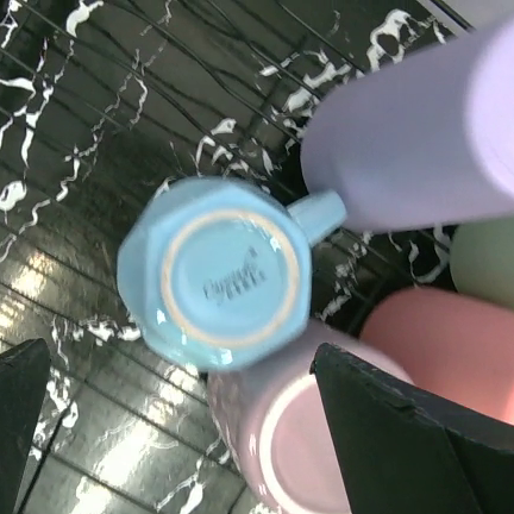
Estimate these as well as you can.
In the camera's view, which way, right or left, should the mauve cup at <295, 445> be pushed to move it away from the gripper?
Right
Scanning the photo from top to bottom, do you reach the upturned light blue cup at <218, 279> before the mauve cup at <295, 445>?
Yes
